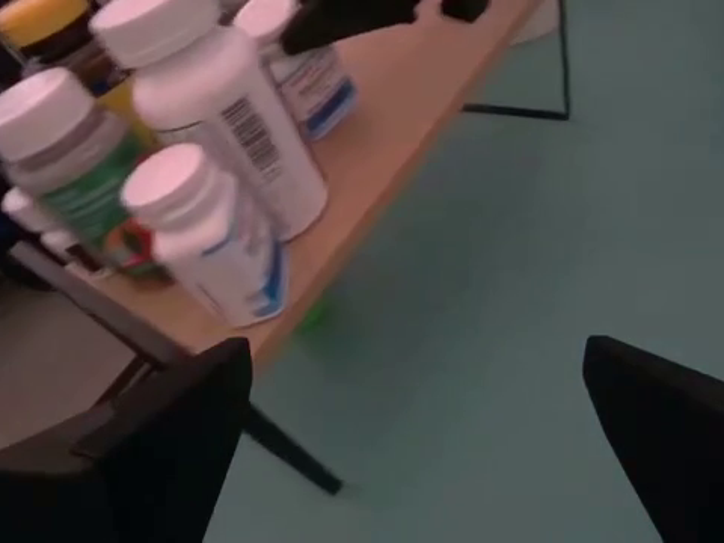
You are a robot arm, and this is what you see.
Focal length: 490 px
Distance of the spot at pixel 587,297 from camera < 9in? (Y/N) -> N
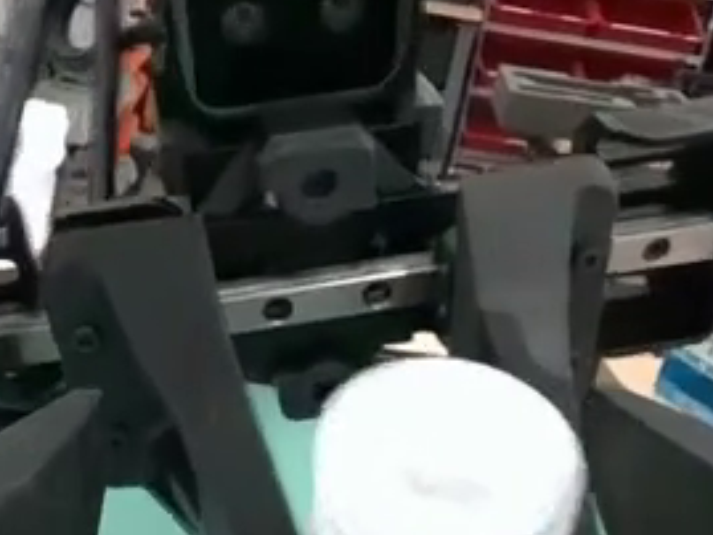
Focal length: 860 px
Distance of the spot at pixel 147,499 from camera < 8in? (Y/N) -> N
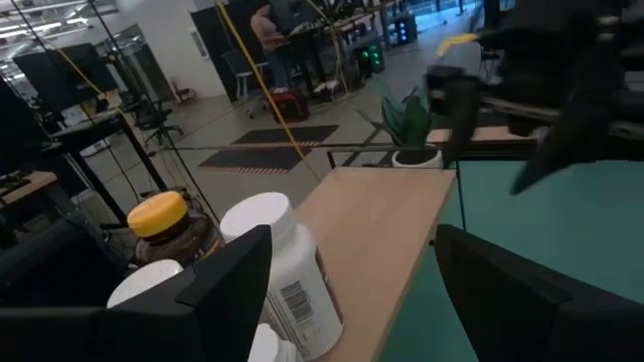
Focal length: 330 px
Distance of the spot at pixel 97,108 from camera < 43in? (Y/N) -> N
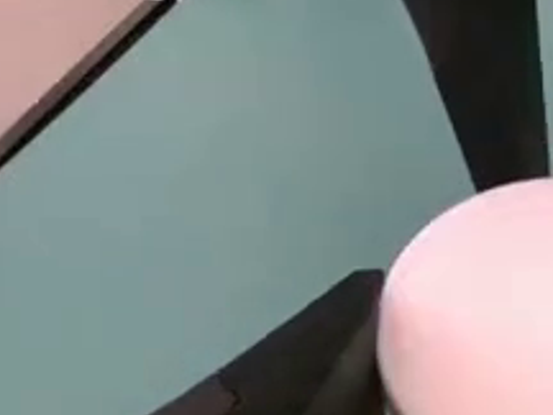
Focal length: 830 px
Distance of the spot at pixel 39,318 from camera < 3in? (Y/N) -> N
